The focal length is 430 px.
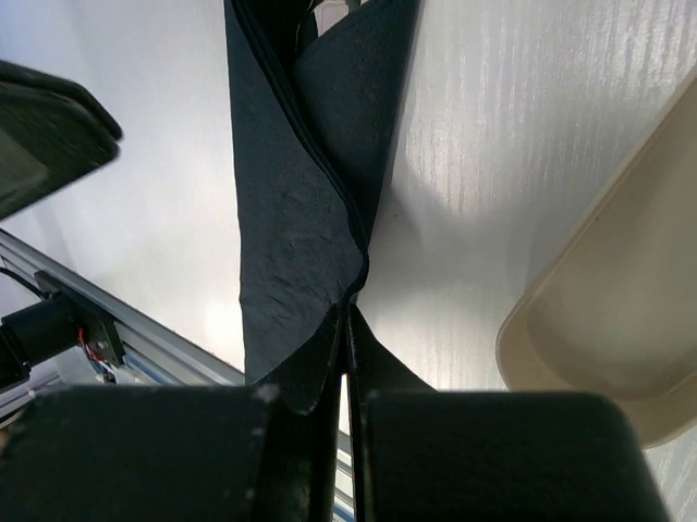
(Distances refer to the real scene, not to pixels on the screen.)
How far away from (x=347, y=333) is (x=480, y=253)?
56mm

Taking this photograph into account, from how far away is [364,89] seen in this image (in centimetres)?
13.8

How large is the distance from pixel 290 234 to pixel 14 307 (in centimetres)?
75.6

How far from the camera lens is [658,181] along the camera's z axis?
0.336ft

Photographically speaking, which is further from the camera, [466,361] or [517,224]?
[466,361]

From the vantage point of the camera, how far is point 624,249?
0.113 meters

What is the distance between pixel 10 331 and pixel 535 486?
0.543 m

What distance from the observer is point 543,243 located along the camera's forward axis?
126mm

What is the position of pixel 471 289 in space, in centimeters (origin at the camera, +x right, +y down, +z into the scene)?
(4.2, 1.0, 14.9)

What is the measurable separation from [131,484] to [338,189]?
0.445 ft

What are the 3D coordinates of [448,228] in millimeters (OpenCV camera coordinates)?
(33, -11, 145)

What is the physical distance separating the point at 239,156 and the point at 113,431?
0.541 feet

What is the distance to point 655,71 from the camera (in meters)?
0.095

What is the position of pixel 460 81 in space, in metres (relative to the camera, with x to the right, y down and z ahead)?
(0.032, -0.052, 0.123)

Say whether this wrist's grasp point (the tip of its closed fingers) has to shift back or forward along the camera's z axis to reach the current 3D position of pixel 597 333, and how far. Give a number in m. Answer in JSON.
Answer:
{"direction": "back", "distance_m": 0.023}

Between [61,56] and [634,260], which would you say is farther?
[61,56]

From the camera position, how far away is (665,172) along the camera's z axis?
0.330 ft

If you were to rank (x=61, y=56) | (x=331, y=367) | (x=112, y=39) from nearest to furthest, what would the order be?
(x=331, y=367) → (x=112, y=39) → (x=61, y=56)

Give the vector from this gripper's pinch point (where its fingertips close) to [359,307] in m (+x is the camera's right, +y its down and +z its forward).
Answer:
(0.007, 0.003, 0.040)

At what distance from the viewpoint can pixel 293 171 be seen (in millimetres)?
167

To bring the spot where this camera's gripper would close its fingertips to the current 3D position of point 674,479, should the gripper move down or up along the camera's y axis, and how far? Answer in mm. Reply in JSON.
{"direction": "down", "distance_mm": 49}

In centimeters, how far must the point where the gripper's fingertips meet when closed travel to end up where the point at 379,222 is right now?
3.8

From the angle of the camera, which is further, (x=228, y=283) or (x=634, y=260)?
(x=228, y=283)

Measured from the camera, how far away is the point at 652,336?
0.117 meters

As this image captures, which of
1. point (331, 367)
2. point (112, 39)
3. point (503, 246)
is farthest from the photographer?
point (112, 39)

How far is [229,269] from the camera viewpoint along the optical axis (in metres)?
0.245

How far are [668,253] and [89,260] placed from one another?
44.1 cm
